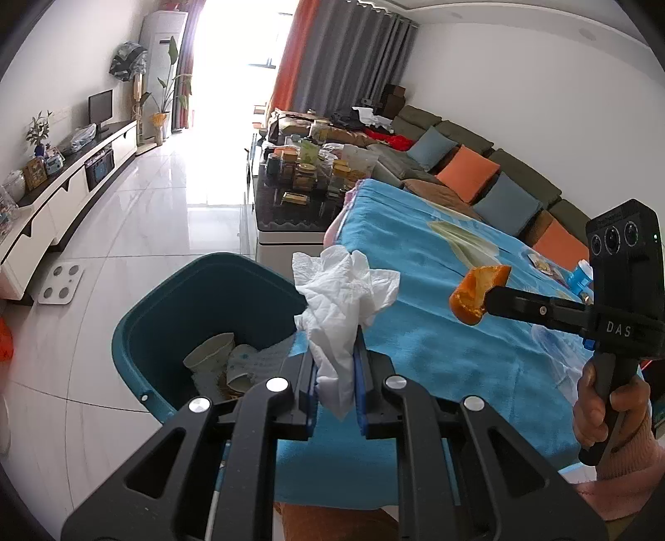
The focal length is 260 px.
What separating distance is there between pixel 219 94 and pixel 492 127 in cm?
342.0

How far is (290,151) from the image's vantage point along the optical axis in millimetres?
1030

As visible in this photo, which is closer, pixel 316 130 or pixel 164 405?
pixel 164 405

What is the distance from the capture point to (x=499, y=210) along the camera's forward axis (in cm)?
142.0

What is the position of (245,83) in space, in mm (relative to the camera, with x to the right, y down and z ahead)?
(-1254, -2581, 2728)

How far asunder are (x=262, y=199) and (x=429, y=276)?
0.807 metres

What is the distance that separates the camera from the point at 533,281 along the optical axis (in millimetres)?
357

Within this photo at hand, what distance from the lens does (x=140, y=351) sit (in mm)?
194

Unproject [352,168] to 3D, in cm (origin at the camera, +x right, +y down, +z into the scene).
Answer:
(7.8, -44.6, 108.2)

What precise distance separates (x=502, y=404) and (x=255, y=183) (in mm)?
1112

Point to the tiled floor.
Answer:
[124,232]

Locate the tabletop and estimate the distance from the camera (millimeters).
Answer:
[437, 300], 246 millimeters

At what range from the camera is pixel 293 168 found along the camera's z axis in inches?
39.98

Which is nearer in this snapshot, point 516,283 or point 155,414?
point 155,414

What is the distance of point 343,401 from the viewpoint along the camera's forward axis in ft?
0.298

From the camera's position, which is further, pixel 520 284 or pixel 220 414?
pixel 520 284

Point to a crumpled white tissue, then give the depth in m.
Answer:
[344,300], 0.114 m

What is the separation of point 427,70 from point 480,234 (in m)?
3.341

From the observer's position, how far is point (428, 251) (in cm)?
31.5

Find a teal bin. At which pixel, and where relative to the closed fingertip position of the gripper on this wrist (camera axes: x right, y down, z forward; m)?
(174, 308), offset (-0.182, 0.010, 0.116)

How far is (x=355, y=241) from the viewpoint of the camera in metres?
0.280

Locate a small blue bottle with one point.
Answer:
(580, 276)
